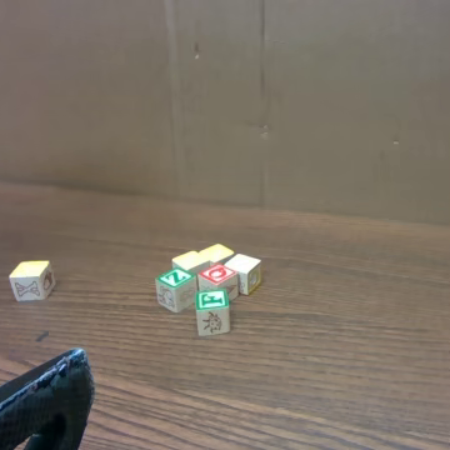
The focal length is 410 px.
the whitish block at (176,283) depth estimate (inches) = 15.9
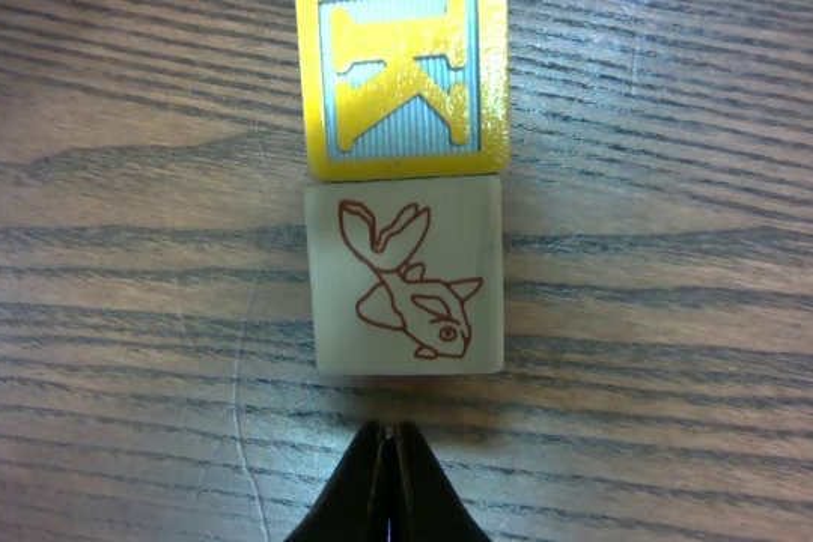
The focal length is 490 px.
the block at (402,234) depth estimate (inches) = 2.9
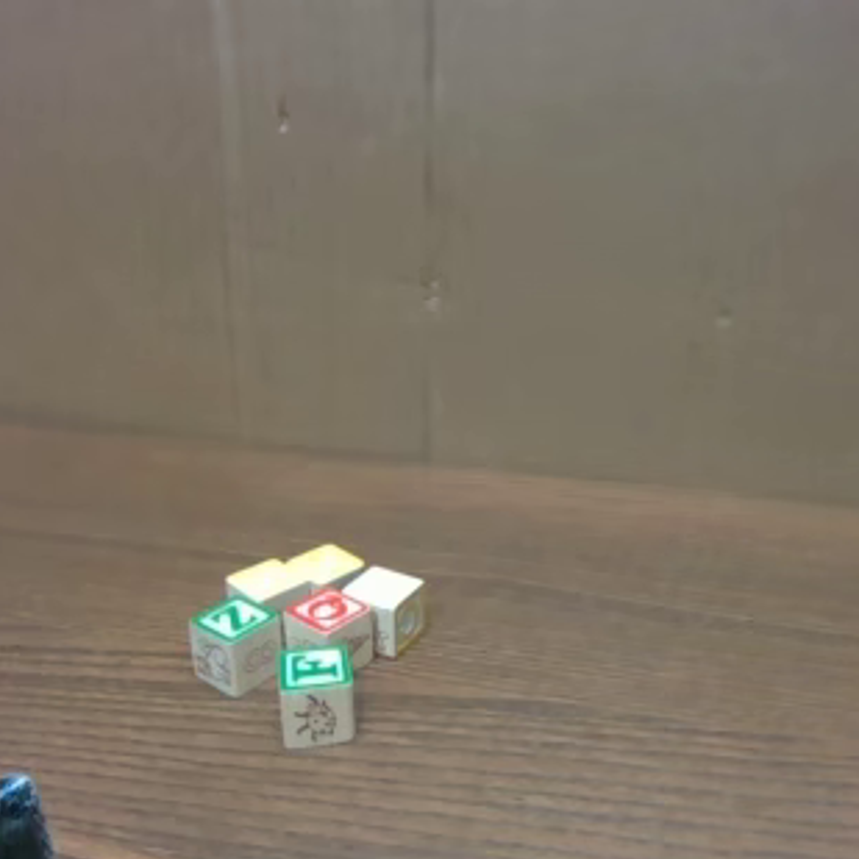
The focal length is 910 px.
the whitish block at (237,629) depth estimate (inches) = 16.0
